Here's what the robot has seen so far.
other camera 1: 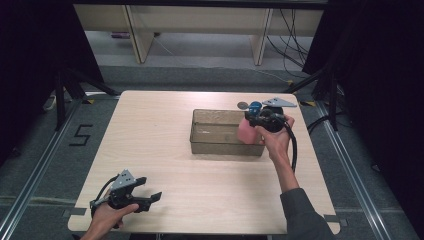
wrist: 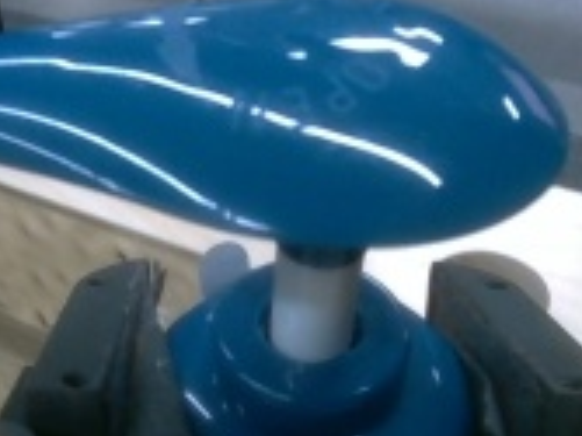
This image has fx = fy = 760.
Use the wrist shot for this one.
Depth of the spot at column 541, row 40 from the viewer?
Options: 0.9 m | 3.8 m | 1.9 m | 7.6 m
1.9 m
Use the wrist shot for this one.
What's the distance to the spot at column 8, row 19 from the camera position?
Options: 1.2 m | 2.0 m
2.0 m
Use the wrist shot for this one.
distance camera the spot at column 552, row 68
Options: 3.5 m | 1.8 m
1.8 m
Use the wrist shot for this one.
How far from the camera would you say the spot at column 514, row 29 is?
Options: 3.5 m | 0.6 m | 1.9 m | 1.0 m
1.9 m
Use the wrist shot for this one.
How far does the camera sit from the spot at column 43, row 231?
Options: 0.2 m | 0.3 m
0.3 m
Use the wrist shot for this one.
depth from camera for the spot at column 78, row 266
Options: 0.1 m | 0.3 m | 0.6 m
0.3 m
